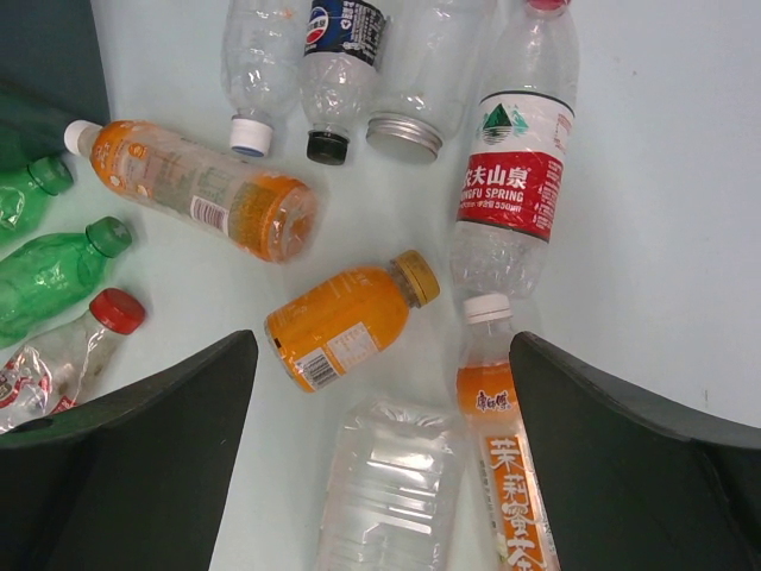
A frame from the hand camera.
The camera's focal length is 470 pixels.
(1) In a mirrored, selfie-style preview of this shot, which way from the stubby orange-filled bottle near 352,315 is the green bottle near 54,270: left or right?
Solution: Right.
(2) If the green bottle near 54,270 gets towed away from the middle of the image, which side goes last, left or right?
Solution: Right.
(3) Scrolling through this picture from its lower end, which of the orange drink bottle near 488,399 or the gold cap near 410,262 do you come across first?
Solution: The orange drink bottle.
